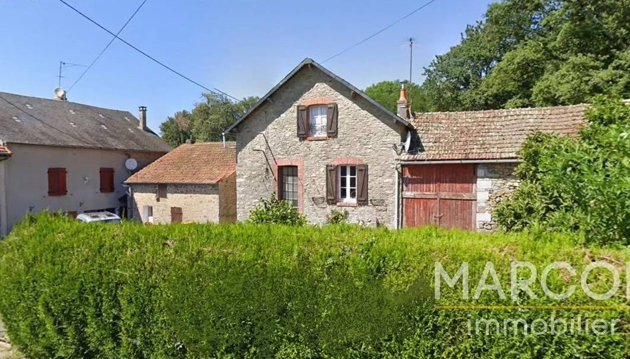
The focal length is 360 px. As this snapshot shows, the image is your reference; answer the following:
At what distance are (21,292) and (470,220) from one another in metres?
10.4

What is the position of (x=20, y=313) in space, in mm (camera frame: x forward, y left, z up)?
(4852, 3869, -1760)

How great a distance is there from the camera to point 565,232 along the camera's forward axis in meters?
3.56

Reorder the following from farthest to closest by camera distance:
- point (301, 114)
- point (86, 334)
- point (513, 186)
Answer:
point (301, 114), point (513, 186), point (86, 334)

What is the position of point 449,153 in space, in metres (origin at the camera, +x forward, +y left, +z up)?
(10.97, -4.19, 0.80)

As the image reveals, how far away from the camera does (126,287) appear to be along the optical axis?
4.12 meters

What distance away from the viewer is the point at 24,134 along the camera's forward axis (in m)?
17.9

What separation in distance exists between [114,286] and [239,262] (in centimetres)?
166

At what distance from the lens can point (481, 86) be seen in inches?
969

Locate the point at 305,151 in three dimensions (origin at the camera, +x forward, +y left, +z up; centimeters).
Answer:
(1352, 36, 104)

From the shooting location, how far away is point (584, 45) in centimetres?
1839

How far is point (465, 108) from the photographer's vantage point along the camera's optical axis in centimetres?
2678

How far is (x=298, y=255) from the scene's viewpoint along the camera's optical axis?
11.7ft

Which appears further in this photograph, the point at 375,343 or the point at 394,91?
the point at 394,91

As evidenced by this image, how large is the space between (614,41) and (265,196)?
1895cm

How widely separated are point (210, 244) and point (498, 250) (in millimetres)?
2882

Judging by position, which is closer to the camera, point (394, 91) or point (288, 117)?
point (288, 117)

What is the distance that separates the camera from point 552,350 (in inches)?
107

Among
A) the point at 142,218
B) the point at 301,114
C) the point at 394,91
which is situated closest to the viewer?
the point at 301,114

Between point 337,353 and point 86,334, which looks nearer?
point 337,353

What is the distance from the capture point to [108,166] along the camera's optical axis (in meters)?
21.9

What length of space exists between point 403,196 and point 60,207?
699 inches

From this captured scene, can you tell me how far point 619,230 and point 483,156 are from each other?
781 cm
